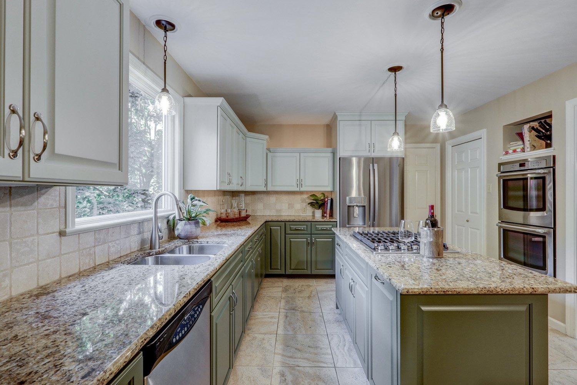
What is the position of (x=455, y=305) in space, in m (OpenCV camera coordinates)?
(0.76, 0.52, 1.22)

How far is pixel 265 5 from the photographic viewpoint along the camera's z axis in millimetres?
1724

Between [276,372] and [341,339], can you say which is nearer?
[276,372]

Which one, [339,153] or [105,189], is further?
[339,153]

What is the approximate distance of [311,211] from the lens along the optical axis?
15.3 feet

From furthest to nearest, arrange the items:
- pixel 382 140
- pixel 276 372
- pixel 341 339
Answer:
1. pixel 382 140
2. pixel 341 339
3. pixel 276 372

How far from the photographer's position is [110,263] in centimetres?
154

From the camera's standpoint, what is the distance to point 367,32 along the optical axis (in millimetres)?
2014

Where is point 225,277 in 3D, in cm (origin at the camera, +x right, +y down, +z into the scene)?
(-39, 53, 167)

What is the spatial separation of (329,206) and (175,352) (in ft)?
11.9

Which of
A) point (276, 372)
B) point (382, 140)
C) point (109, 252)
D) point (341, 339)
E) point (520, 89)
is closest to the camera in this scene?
point (109, 252)

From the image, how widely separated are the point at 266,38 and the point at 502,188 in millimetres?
3156

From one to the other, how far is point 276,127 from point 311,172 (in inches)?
41.8

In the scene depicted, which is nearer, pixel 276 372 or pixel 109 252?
pixel 109 252

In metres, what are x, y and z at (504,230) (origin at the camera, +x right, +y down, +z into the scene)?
(2.56, 0.45, 3.17)

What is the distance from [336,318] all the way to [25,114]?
9.12 ft

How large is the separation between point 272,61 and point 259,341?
2510mm

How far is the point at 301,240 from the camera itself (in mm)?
4016

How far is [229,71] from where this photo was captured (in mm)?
2686

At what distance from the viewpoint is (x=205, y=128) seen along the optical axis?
272 cm

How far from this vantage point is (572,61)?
2.43 meters

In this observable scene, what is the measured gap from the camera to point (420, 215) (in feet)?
14.8

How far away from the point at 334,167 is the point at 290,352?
9.33 feet
